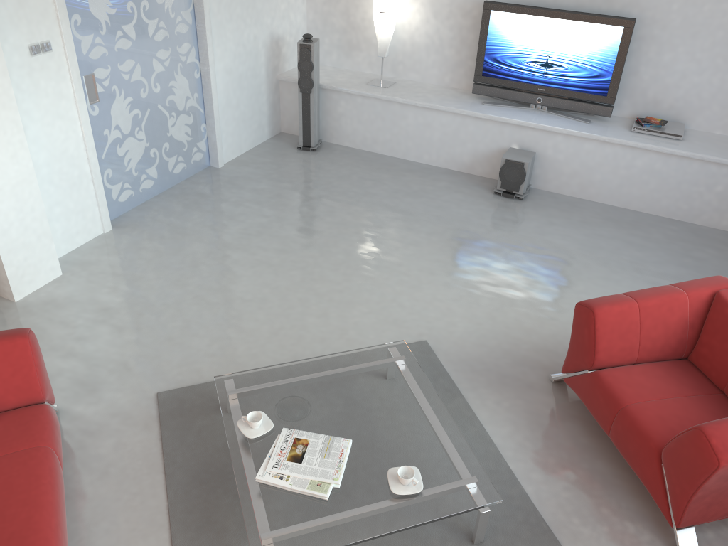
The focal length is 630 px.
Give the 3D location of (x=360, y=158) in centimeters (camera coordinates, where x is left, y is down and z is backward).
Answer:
(4, -120, -664)

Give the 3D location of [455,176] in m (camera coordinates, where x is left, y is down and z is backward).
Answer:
(-0.92, -0.97, -6.35)

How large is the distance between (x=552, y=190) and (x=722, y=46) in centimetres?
184

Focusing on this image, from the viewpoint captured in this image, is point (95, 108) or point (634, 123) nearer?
point (95, 108)

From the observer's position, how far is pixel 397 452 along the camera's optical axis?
9.76ft

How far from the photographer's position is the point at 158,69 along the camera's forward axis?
17.6 ft

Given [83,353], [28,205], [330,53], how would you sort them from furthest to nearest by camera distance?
[330,53]
[28,205]
[83,353]

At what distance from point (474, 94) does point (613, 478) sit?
4.38 meters

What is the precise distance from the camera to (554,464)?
3319mm

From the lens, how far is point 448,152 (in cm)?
641

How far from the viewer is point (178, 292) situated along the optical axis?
14.7ft

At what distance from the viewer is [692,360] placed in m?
3.48

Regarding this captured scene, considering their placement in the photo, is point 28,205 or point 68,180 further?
point 68,180

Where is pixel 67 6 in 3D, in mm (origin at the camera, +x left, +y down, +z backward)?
(2071, -1863, -4399)

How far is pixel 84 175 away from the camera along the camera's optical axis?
482cm

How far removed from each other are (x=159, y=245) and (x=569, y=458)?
3.41 m

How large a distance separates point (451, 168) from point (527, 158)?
885 millimetres

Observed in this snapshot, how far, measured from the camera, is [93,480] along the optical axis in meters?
3.12

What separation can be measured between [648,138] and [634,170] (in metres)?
0.30

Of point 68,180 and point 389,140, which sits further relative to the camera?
point 389,140

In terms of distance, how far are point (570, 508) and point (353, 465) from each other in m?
1.11

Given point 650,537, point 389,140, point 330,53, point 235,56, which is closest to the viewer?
point 650,537

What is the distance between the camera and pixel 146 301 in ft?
14.4
